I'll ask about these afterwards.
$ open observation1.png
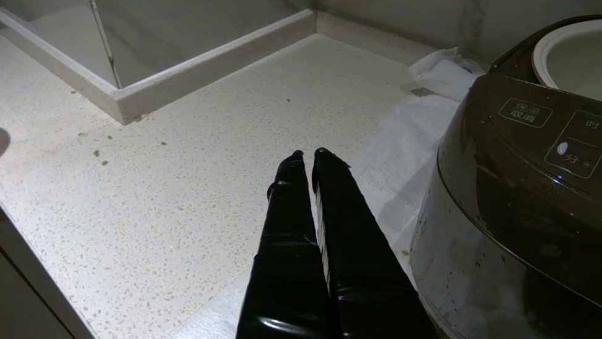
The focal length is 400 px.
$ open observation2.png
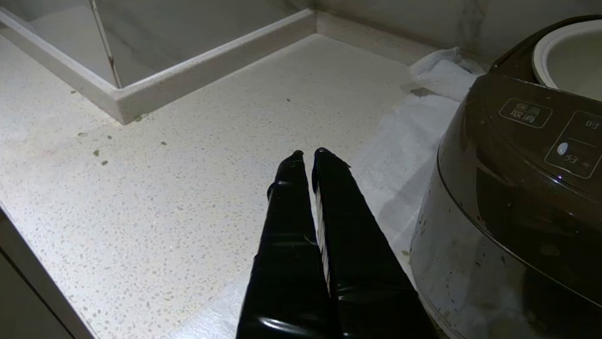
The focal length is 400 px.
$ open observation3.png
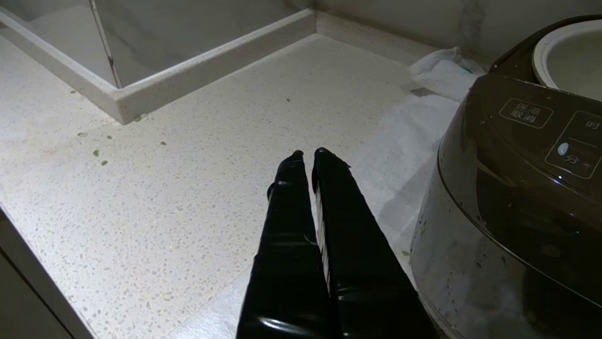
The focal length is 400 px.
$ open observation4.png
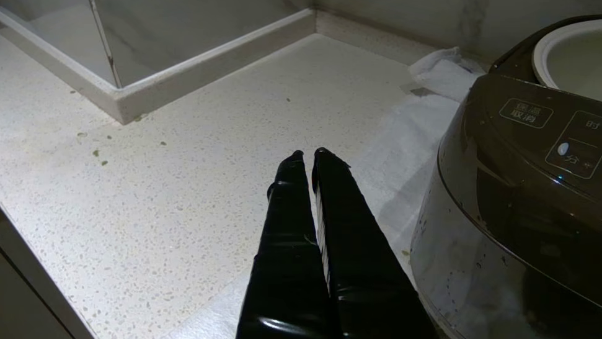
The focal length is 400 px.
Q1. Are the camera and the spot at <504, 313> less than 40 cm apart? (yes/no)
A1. yes

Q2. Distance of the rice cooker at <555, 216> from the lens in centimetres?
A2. 17.8 cm

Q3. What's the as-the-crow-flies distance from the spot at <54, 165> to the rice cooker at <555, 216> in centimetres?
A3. 51.5 cm

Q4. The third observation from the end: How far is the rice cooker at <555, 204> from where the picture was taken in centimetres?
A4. 17.8 cm

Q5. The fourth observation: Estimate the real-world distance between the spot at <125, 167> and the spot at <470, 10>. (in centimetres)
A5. 52.5 cm

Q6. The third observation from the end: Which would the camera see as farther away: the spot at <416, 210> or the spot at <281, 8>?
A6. the spot at <281, 8>

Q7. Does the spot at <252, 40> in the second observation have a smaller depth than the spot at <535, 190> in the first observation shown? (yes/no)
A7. no

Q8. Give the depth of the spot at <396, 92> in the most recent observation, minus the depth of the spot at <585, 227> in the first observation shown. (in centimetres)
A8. 44.2 cm

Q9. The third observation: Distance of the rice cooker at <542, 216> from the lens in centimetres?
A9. 18.3 cm

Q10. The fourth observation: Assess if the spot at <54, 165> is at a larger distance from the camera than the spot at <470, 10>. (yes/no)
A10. no

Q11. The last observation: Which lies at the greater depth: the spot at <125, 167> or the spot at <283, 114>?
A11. the spot at <283, 114>

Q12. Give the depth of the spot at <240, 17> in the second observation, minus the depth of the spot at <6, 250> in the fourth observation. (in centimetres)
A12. 12.2 cm

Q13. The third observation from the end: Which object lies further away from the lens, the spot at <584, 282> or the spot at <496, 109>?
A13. the spot at <496, 109>

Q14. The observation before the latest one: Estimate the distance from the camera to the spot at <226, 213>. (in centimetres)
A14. 42.8 cm

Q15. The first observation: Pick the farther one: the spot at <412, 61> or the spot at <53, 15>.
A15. the spot at <412, 61>

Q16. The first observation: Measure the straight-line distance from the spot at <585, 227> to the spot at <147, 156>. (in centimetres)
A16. 45.5 cm

